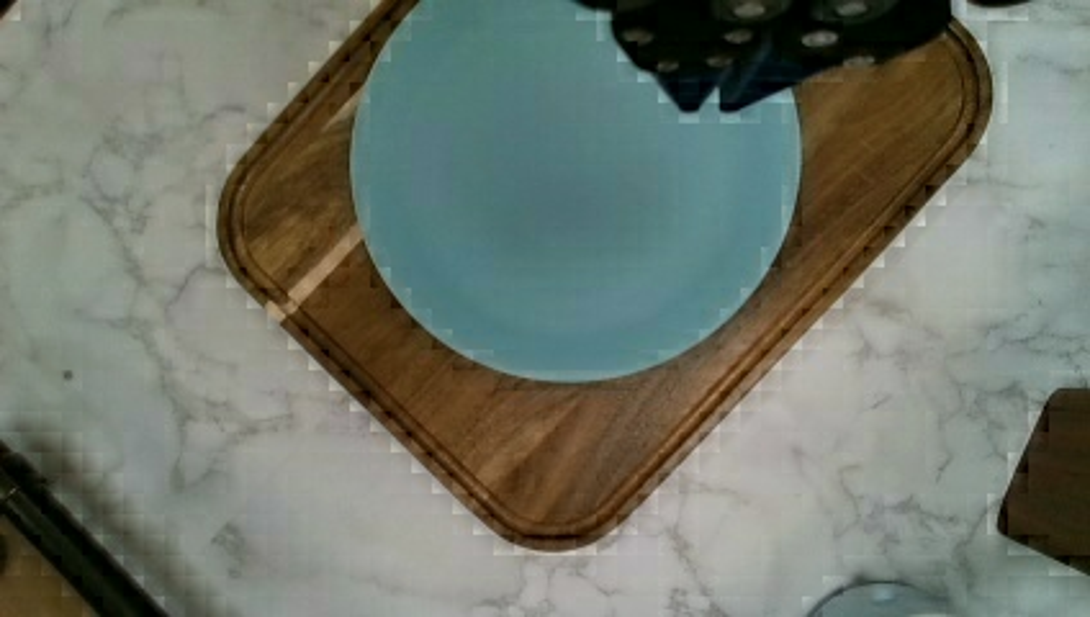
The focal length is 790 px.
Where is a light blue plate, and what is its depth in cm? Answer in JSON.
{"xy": [574, 212], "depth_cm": 45.8}
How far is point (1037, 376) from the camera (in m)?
0.452
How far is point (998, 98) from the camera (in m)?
0.461
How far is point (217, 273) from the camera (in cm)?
49.6
